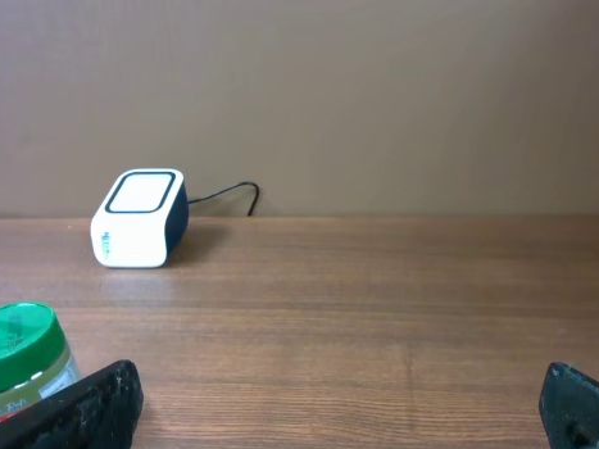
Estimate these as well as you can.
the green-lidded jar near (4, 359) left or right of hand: Left.
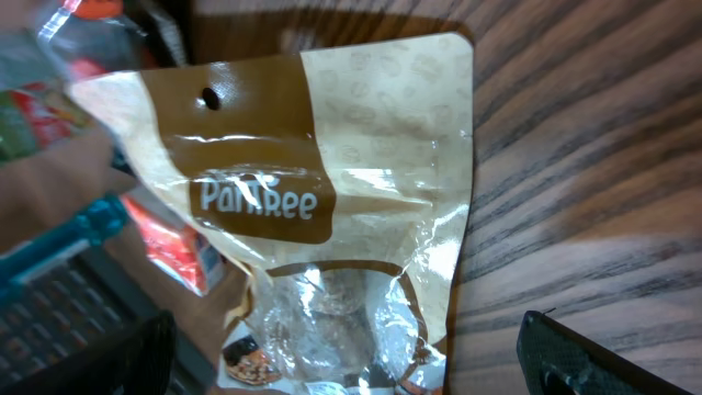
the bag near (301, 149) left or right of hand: Left.
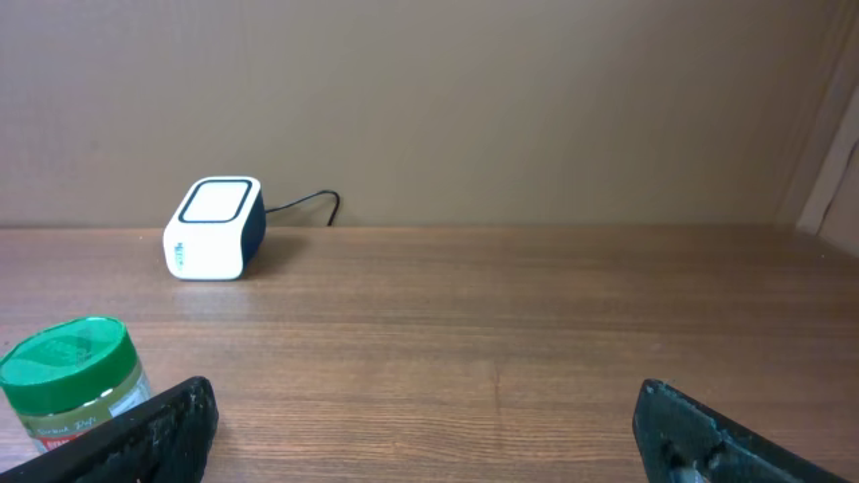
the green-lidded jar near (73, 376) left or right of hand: Left.
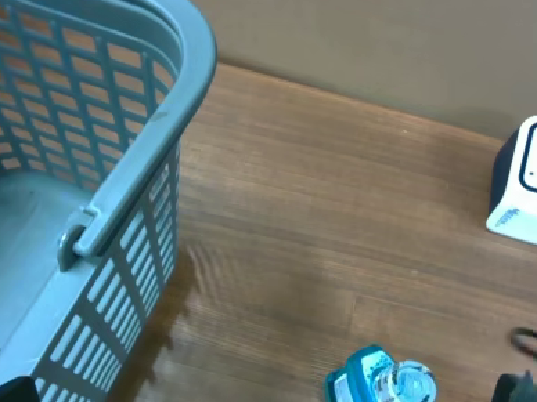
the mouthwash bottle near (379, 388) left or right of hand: Right.
